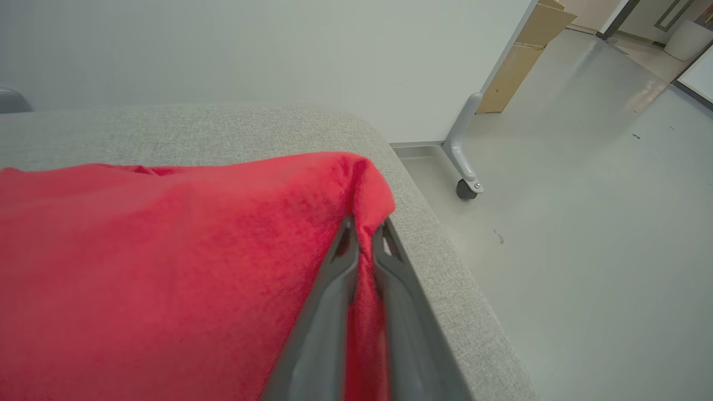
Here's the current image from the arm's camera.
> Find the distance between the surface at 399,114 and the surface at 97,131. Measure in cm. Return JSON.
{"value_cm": 64}
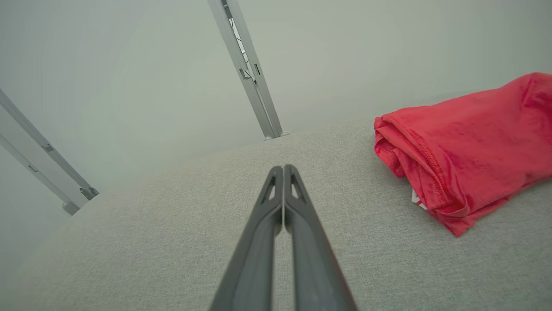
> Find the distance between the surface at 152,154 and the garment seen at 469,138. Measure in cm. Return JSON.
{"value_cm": 103}
